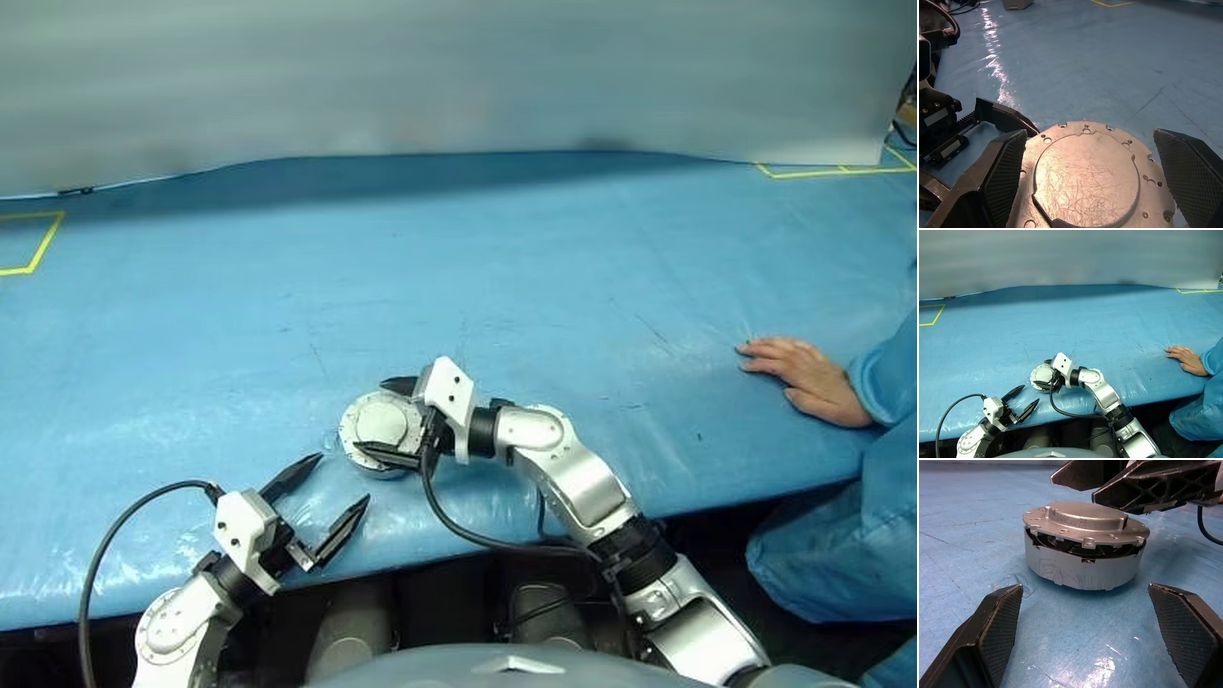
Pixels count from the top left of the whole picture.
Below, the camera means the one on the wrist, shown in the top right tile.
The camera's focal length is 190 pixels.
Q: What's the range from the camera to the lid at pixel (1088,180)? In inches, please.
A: About 3.5 in
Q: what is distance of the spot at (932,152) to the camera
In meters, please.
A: About 0.149 m
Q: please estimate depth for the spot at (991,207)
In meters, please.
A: About 0.063 m
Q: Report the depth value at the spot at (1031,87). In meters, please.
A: About 0.257 m
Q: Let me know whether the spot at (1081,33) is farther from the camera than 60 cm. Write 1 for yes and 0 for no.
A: 0
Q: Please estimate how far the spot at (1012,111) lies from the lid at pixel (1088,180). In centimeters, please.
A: About 10.1 cm
